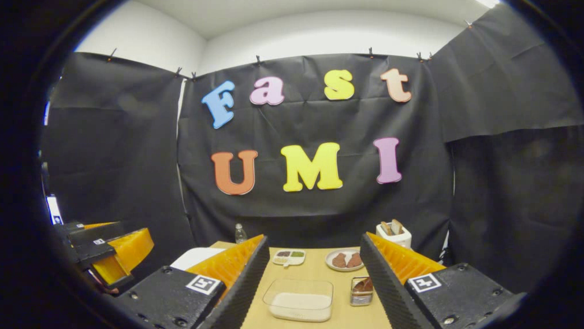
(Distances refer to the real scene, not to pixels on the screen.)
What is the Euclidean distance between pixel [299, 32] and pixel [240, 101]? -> My estimate is 37.2 in.
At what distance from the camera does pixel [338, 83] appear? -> The camera is 42.9 in from pixel [338, 83].
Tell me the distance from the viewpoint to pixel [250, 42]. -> 52.2 in from the camera.
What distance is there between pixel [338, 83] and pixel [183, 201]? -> Roughly 54.4 in in a straight line.
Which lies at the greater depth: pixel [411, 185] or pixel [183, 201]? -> Pixel [183, 201] is further.
